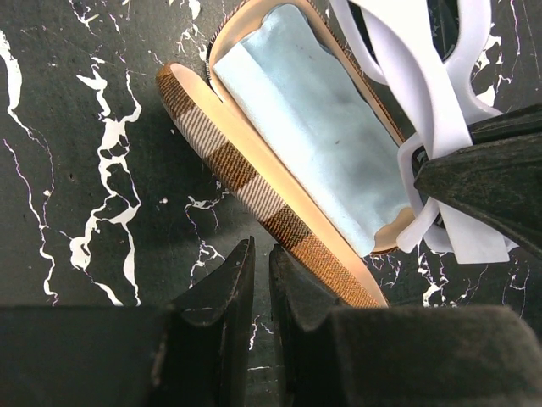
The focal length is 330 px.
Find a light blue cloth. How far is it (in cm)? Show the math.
Location: (290, 86)
Edges: (251, 34), (392, 220)
Span in pixels = sqrt((392 - 251)^2 + (220 - 34)^2) = 233 px
Actual span: about 13.6 cm
Distance = focal length * actual span / span in pixels = 330 * 13.6 / 233 = 19.3 cm
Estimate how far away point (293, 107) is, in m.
0.184
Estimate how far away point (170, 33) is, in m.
0.165
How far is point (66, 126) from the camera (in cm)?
16.9
